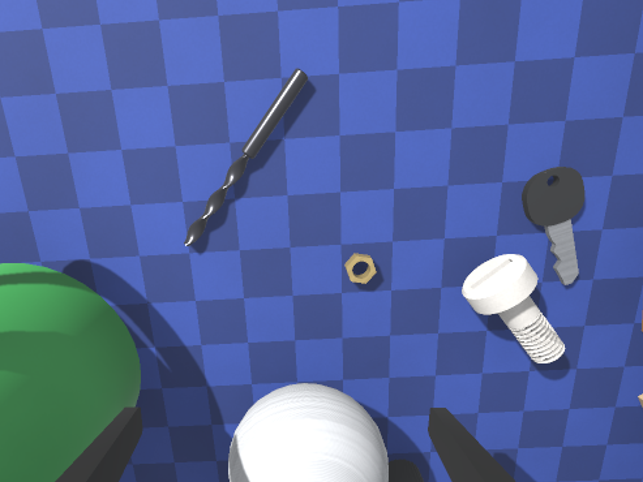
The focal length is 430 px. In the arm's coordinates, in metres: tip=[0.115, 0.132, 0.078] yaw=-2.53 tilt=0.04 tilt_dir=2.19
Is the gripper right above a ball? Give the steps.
Ball: at (308, 468)
Where the gripper would land: (284, 334)
Offset right in the image ≈ 0.007 m
Offset up in the image ≈ -0.021 m
Image right, in the arm's axes = (cos(yaw), sin(yaw)) = (cos(-2.53), sin(-2.53)) = (-0.819, -0.574)
Image up, in the arm's axes = (-sin(yaw), cos(yaw)) = (0.574, -0.819)
Move = offset right × image right + offset up × image up = 0.007 × (-0.819, -0.574) + (-0.021) × (0.574, -0.819) = (-0.018, 0.013) m
Target = tip + move = (0.115, 0.132) + (-0.018, 0.013) = (0.097, 0.145) m
Distance to move = √((-0.018)² + 0.013²) = 0.022 m
Lined up (within 0.02 m)? 0.022 ≥ 0.02, so no
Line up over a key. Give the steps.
Key: at (556, 214)
Where the gripper would land: (284, 334)
Offset right in the image ≈ 0.094 m
Offset up in the image ≈ 0.047 m
Image right, in the arm's axes = (cos(yaw), sin(yaw)) = (cos(-2.53), sin(-2.53)) = (-0.819, -0.574)
Image up, in the arm's axes = (-sin(yaw), cos(yaw)) = (0.574, -0.819)
Move = offset right × image right + offset up × image up = 0.094 × (-0.819, -0.574) + 0.047 × (0.574, -0.819) = (-0.050, -0.092) m
Target = tip + move = (0.115, 0.132) + (-0.050, -0.092) = (0.065, 0.040) m
Distance to move = √((-0.050)² + (-0.092)²) = 0.105 m
Already lined up (within 0.02 m)? 0.105 ≥ 0.02, so no
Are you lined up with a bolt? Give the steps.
Bolt: at (508, 295)
Where the gripper would land: (284, 334)
Offset right in the image ≈ 0.072 m
Offset up in the image ≈ 0.025 m
Image right, in the arm's axes = (cos(yaw), sin(yaw)) = (cos(-2.53), sin(-2.53)) = (-0.819, -0.574)
Image up, in the arm's axes = (-sin(yaw), cos(yaw)) = (0.574, -0.819)
Move = offset right × image right + offset up × image up = 0.072 × (-0.819, -0.574) + 0.025 × (0.574, -0.819) = (-0.045, -0.062) m
Target = tip + move = (0.115, 0.132) + (-0.045, -0.062) = (0.070, 0.070) m
Distance to move = √((-0.045)² + (-0.062)²) = 0.077 m
Lined up (within 0.02 m)? 0.077 ≥ 0.02, so no
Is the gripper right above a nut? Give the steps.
Nut: at (363, 276)
Where the gripper would land: (284, 334)
Offset right in the image ≈ 0.029 m
Offset up in the image ≈ 0.025 m
Image right, in the arm's axes = (cos(yaw), sin(yaw)) = (cos(-2.53), sin(-2.53)) = (-0.819, -0.574)
Image up, in the arm's axes = (-sin(yaw), cos(yaw)) = (0.574, -0.819)
Move = offset right × image right + offset up × image up = 0.029 × (-0.819, -0.574) + 0.025 × (0.574, -0.819) = (-0.009, -0.037) m
Target = tip + move = (0.115, 0.132) + (-0.009, -0.037) = (0.106, 0.095) m
Distance to move = √((-0.009)² + (-0.037)²) = 0.038 m
Lined up (within 0.02 m)? 0.038 ≥ 0.02, so no
